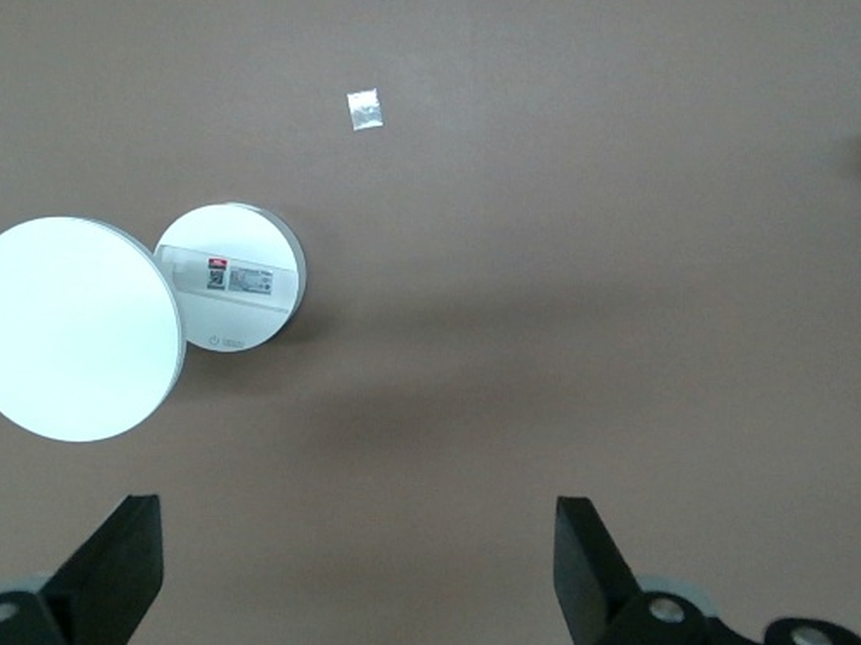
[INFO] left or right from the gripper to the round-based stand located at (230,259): left
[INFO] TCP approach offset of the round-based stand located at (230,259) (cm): 36.4
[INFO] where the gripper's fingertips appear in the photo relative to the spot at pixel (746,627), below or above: above
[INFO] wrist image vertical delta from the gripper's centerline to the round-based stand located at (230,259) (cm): up: 3.0
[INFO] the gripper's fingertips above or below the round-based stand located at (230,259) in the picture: below
